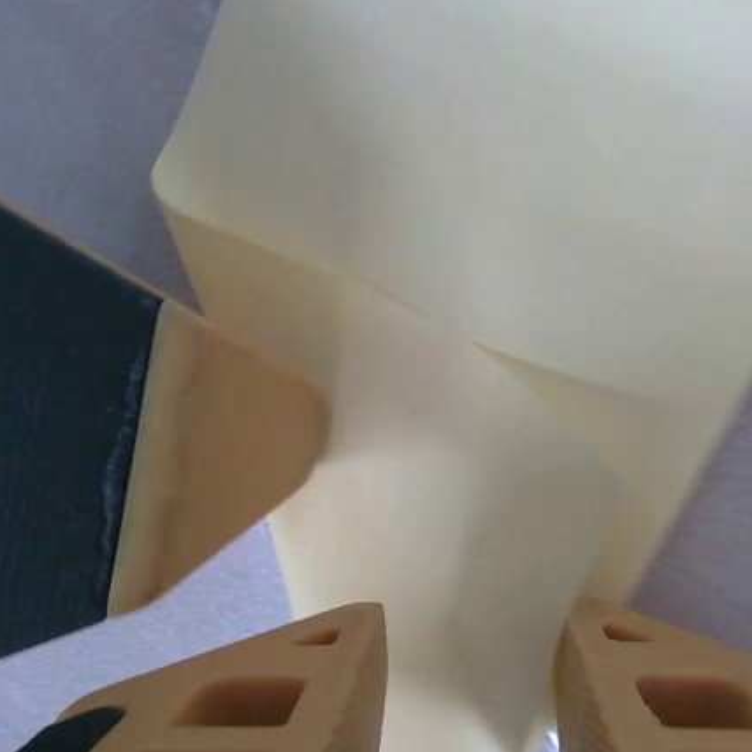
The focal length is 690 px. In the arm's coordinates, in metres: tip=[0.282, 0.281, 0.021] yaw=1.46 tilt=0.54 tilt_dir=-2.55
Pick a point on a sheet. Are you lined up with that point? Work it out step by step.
Sheet: at (578, 176)
Where the gripper would land: (496, 608)
Offset right in the picture ≈ 0.013 m
Offset up in the picture ≈ 0.062 m
Picture right, in the arm's axes = (cos(yaw), sin(yaw)) = (cos(1.46), sin(1.46)) = (0.111, 0.994)
Picture up, in the arm's axes = (-sin(yaw), cos(yaw)) = (-0.994, 0.111)
Move = offset right × picture right + offset up × picture up = 0.013 × (0.111, 0.994) + 0.062 × (-0.994, 0.111) = (-0.060, 0.020) m
New position = tip + move = (0.282, 0.281) + (-0.060, 0.020) = (0.222, 0.301) m
Length of the move = √((-0.060)² + 0.020²) = 0.063 m
Lined up (within 0.02 m)? 0.063 ≥ 0.02, so no
